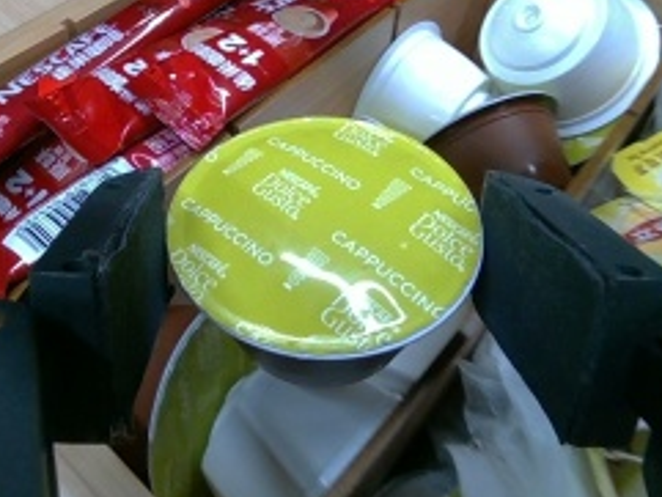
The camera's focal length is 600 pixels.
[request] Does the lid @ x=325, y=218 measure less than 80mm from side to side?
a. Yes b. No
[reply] a.
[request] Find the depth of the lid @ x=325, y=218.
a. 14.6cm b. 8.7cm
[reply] b.
